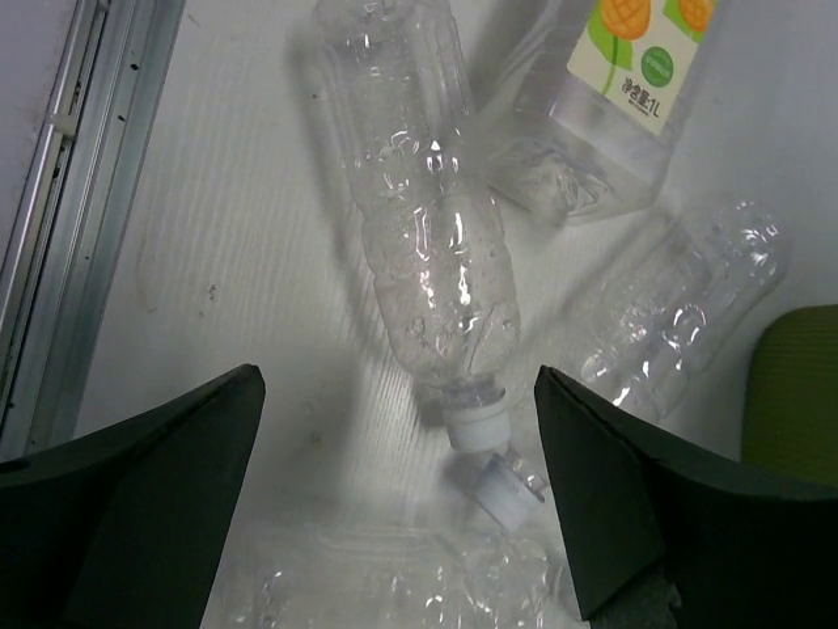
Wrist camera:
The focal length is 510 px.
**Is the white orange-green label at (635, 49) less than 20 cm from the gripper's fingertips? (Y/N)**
Y

